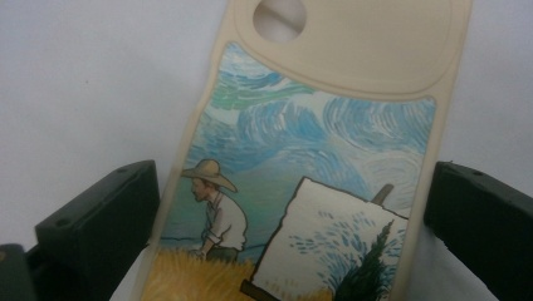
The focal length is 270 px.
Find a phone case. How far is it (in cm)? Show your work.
Position in the image: (293, 205)
Endpoints: (189, 124), (430, 178)
Size in pixels = sqrt((430 - 189)^2 + (178 - 124)^2) = 247 px
Actual size ≈ 7.5 cm
Distance from the camera = focal length * actual size / size in pixels = 270 * 7.5 / 247 = 8.2 cm
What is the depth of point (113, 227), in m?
0.062
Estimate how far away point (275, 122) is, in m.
0.081
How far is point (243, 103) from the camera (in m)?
0.084
